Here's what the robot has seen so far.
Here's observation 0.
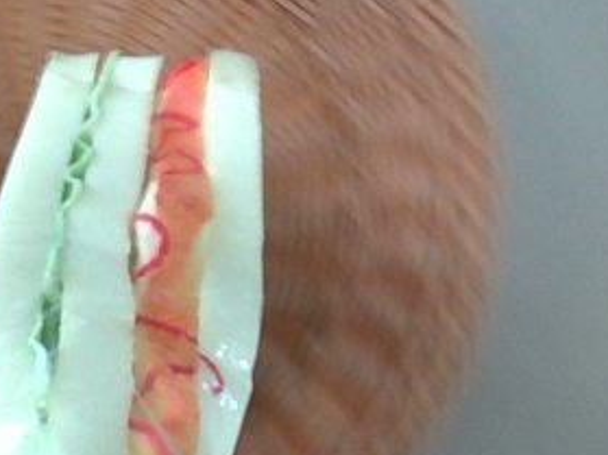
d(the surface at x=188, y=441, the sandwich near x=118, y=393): 1.3 cm.
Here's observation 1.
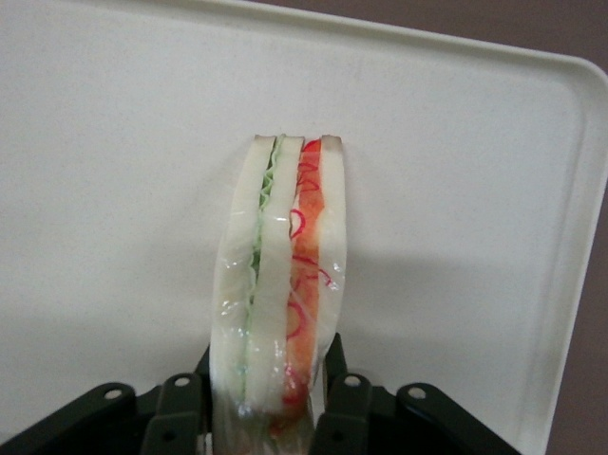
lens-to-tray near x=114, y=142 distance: 19.5 cm.
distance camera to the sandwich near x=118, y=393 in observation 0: 12.2 cm.
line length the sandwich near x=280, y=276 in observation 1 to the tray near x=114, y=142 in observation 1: 12.9 cm.
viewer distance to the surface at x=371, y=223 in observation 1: 21.3 cm.
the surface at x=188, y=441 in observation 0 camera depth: 12.4 cm.
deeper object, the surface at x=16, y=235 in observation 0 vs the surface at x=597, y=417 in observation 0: The surface at x=597, y=417 in observation 0.
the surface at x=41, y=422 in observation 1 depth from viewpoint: 9.7 cm.
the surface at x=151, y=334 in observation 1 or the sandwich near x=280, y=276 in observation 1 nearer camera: The sandwich near x=280, y=276 in observation 1.
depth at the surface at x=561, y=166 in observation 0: 32.7 cm.
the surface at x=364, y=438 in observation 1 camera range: 8.6 cm.
